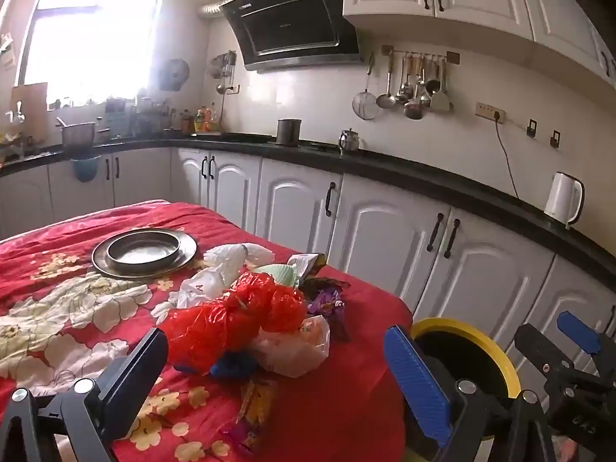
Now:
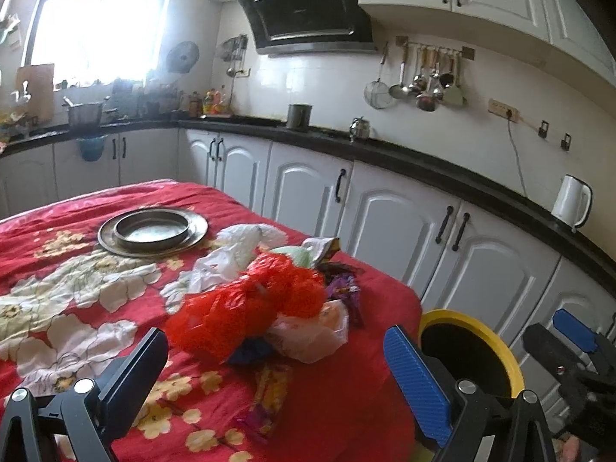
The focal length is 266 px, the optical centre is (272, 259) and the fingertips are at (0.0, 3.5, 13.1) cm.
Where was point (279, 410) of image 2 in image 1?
[263, 423]
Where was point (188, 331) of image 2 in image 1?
[174, 343]
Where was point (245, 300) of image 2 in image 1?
[226, 315]
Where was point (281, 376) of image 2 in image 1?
[265, 390]
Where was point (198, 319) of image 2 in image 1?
[183, 331]
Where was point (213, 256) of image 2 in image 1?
[199, 277]
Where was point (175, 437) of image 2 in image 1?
[165, 449]
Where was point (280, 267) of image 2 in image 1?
[259, 284]
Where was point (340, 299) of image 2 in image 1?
[323, 314]
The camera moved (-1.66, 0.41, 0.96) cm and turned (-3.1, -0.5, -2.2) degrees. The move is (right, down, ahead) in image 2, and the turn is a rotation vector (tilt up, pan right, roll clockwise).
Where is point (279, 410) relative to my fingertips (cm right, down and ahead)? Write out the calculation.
Same point in image 1: (263, 423)
Lens distortion: too large to triangulate
Depth ≈ 19.2 cm
Right of the camera ≈ 0.6 cm
Down from the camera ≈ 12.4 cm
Offset = (right, down, depth) - fingertips = (0.6, 12.4, 19.2) - (0.0, 3.5, 13.1) = (0.6, 8.9, 6.1) cm
Between the fingers? no
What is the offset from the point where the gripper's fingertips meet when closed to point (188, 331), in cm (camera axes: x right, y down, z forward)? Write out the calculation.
Same point in image 1: (174, 343)
Lens distortion: too large to triangulate
Depth ≈ 19.3 cm
Right of the camera ≈ -6.5 cm
Down from the camera ≈ 5.6 cm
Offset = (right, down, depth) - fingertips = (-6.5, 5.6, 19.3) - (0.0, 3.5, 13.1) = (-6.5, 2.1, 6.2) cm
Between the fingers? no
